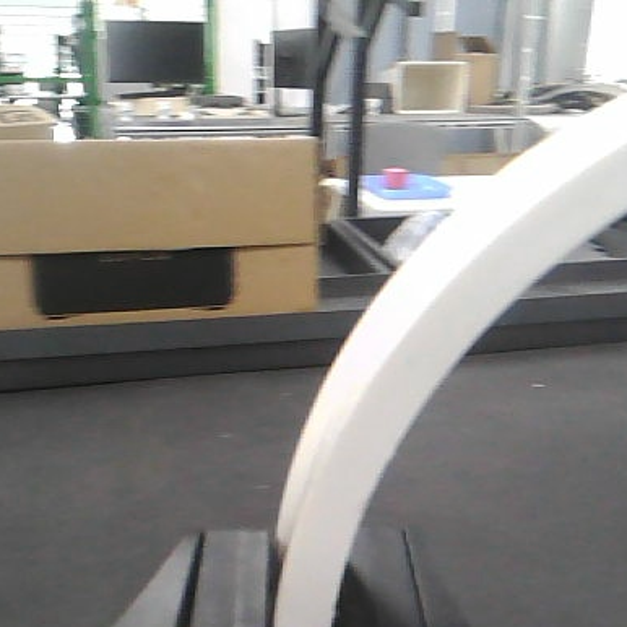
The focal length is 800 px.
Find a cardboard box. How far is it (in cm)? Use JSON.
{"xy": [83, 231], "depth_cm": 92.7}
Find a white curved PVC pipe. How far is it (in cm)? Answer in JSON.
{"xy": [574, 182], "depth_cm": 8.1}
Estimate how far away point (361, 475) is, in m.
0.086
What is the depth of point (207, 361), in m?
0.996
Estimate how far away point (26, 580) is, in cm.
63.0
